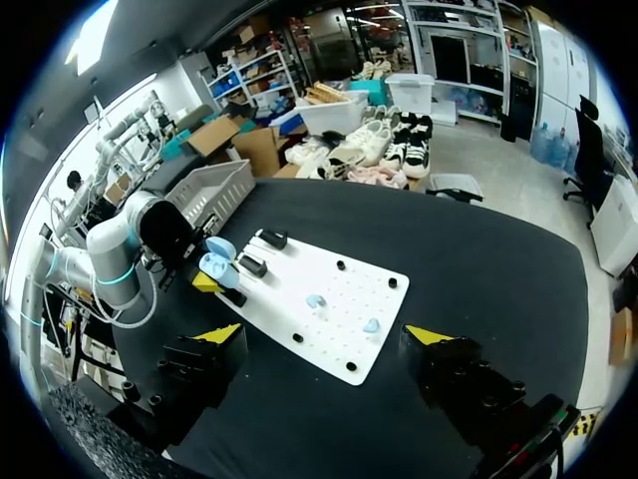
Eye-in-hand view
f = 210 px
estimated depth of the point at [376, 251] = 31.8 cm
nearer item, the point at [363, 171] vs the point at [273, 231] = The point at [273, 231]
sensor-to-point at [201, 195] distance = 65.2 cm
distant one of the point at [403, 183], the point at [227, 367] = The point at [403, 183]
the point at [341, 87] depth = 122.7 cm
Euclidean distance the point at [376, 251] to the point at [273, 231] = 20.9 cm
